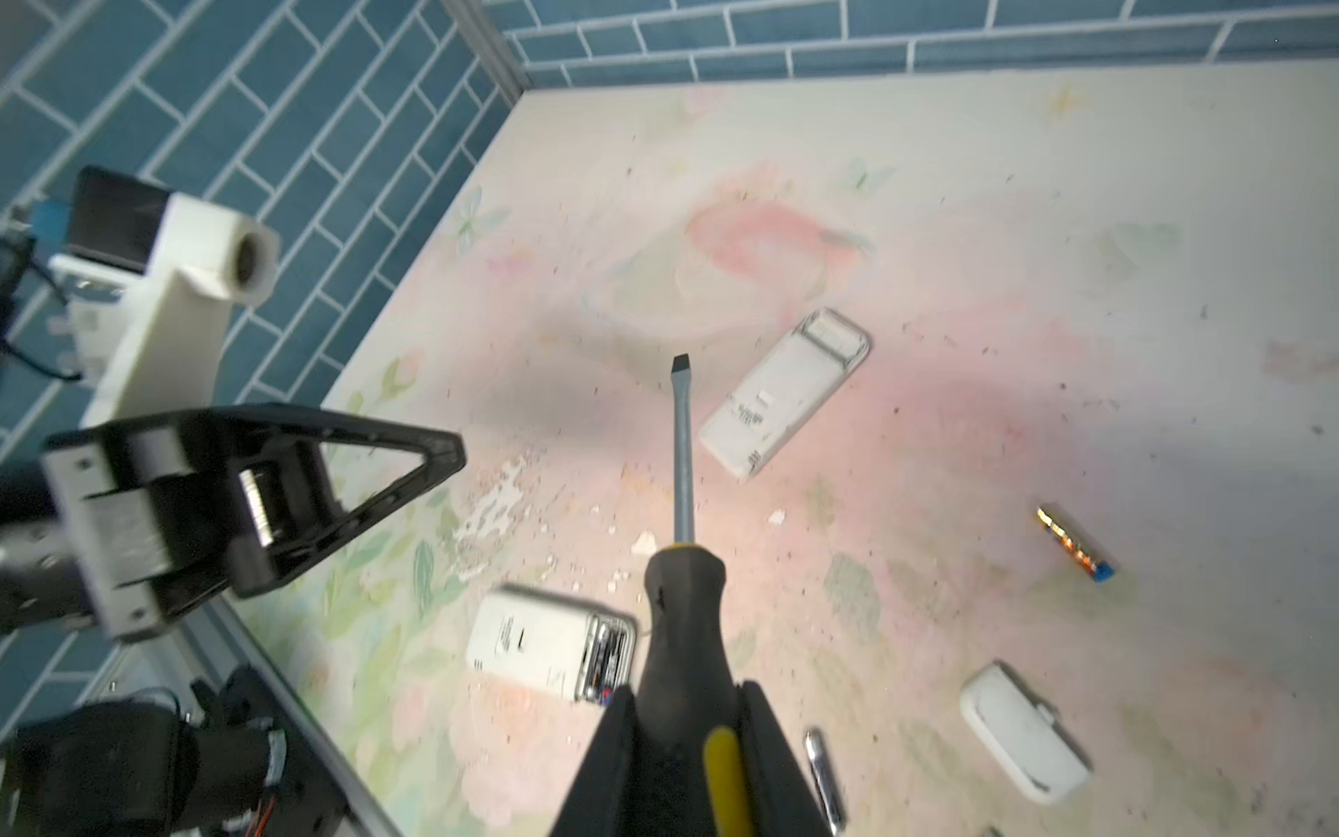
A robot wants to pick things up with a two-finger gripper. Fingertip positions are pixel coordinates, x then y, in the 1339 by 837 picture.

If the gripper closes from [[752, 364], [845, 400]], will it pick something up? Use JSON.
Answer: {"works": true}

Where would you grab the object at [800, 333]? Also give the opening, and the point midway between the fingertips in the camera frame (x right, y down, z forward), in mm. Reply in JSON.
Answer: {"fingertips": [[749, 365], [824, 423]], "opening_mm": 76, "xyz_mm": [78, -32, 357]}

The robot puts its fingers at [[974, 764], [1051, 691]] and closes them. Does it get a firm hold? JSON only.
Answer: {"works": true}

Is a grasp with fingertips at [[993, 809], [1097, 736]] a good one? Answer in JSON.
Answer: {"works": true}

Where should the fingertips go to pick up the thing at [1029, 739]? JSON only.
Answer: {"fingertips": [[971, 766], [1061, 694]]}

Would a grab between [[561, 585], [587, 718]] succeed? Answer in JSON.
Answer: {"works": true}

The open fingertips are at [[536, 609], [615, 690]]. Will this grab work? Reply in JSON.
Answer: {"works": false, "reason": "finger_hits_object"}

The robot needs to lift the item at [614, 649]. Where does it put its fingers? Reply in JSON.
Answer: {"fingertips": [[536, 704], [566, 588]]}

